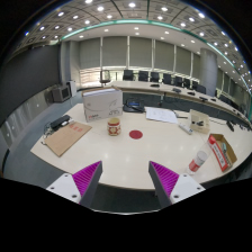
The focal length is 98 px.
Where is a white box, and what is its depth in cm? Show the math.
Pixel: (101, 105)
Endpoints: (101, 90), (105, 117)
Size in the image = sqrt((105 - 101)**2 + (117 - 90)**2) = 27 px
Real size ~ 22.0 cm
Distance from the camera = focal length * real size / size in the image = 98 * 22.0 / 27 = 79.9 cm
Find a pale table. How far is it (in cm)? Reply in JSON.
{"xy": [124, 152], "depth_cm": 52.3}
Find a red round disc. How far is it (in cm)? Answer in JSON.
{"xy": [136, 134], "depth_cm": 65.6}
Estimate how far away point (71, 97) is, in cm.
380.5
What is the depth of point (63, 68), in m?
3.147
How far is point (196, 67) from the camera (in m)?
4.093
